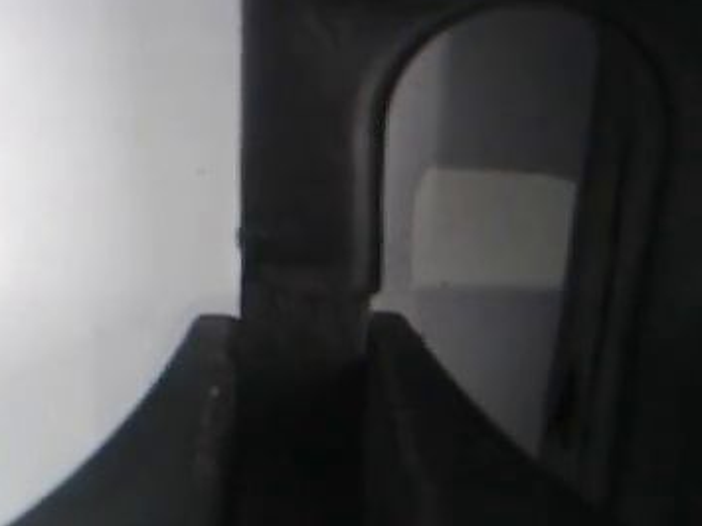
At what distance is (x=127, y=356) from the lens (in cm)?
14.6

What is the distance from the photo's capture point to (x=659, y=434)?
10.2 cm

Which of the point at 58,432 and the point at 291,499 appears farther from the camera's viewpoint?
the point at 58,432

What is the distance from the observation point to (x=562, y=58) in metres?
0.13

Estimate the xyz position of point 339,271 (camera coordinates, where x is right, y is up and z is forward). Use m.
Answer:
(-0.001, -0.001, 0.099)

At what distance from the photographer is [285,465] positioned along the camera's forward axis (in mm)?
108

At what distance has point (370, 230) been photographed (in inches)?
3.84

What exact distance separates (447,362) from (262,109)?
6.5cm

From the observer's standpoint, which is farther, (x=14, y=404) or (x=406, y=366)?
(x=14, y=404)

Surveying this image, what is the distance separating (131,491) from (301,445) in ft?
0.10

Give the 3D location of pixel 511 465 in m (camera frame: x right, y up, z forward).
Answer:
(0.013, -0.017, 0.085)

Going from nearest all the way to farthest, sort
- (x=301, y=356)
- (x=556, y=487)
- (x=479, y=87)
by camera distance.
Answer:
(x=556, y=487) → (x=301, y=356) → (x=479, y=87)

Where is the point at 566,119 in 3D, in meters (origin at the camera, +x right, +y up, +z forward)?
(0.029, 0.019, 0.130)

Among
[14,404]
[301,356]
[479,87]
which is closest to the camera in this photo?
[301,356]

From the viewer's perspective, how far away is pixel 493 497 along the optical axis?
0.261 ft

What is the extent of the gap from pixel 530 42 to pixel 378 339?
4.5 centimetres

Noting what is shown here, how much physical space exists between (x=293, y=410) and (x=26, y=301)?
0.184 ft

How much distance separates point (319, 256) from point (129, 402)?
0.207 ft

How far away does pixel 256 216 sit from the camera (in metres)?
0.10

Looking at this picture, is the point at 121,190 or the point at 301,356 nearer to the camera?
the point at 301,356

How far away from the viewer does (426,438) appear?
89 millimetres

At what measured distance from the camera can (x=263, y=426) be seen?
0.347 feet

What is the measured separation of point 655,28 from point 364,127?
2.7 centimetres
